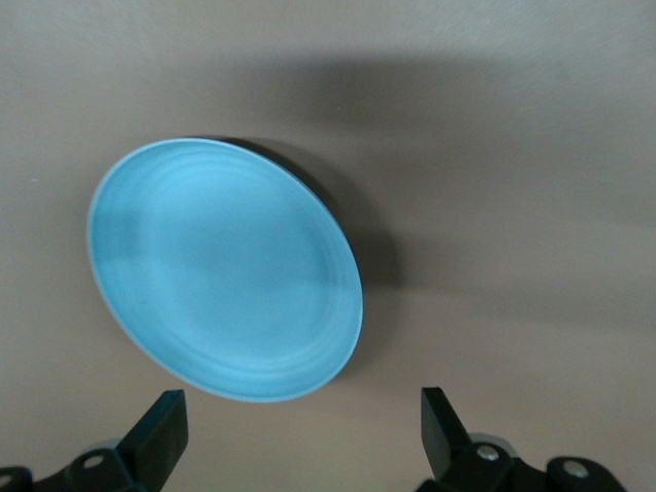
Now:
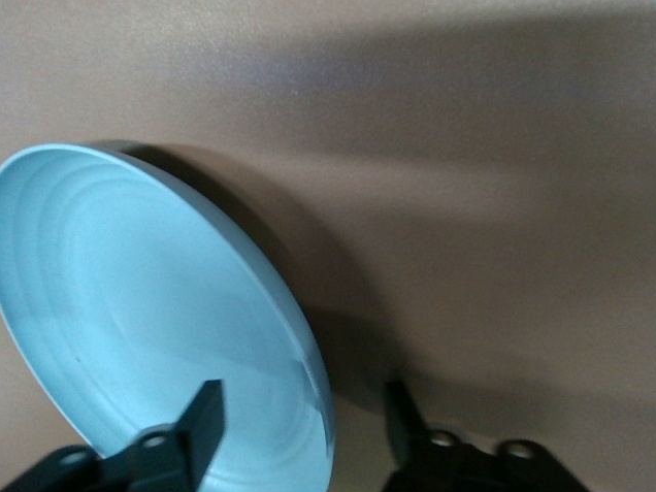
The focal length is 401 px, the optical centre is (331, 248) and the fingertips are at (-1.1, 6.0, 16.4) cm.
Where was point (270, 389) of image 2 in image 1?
[307, 295]
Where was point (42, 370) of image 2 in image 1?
[118, 304]
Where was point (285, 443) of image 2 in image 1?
[319, 328]
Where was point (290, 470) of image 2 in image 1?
[326, 346]
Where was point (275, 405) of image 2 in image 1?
[311, 306]
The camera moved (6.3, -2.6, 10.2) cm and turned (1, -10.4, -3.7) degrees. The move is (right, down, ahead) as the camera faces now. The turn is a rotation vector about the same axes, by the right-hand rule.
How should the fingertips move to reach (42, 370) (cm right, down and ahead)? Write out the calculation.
Same point in image 1: (118, 304)
Lens distortion: small
Without the rotation = (118, 304) rotated by (-1, 10.4, 3.7) degrees = (201, 296)
Disparity in x = 201 - 42 = 159 px
Pixels from centre = 201 - 331 = -130 px
Depth = (focal length * move right - pixels from centre * move ahead) / disparity = (401 * 6.3 - (-130) * 10.2) / 159 = (2526.3 - (-1326)) / 159 = 3852.3 / 159 = 24.2 cm
Right of the camera: about -17.7 cm
Down from the camera: about 7.5 cm
From the fingertips = (right, down, depth) - fingertips = (-17.7, 7.5, 24.2) - (-1.1, 6.0, 16.4) = (-16.6, 1.5, 7.8) cm
Would closing now pinch that exact spot? no
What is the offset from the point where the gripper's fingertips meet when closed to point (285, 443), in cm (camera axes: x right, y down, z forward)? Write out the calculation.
Same point in image 1: (319, 328)
Lens distortion: small
Without the rotation = (319, 328) rotated by (-1, 10.4, 3.7) degrees = (387, 338)
Disparity in y = 338 - 443 = -105 px
Pixels from centre = 338 - 248 = 90 px
Depth = (focal length * move down - pixels from centre * move ahead) / disparity = (401 * (-2.6) - 90 * 10.2) / (-105) = (-1042.6 - 918) / (-105) = -1960.6 / (-105) = 18.7 cm
Right of the camera = (x - centre x) * depth / focal length = (285 - 331) * 18.7 / 401 = -2.1 cm
Down from the camera = (y - centre y) * depth / focal length = (443 - 248) * 18.7 / 401 = 9.1 cm
From the fingertips = (right, down, depth) - fingertips = (-2.1, 9.1, 18.7) - (-1.1, 6.0, 16.4) = (-1.0, 3.1, 2.3) cm
Would closing now pinch that exact spot? no
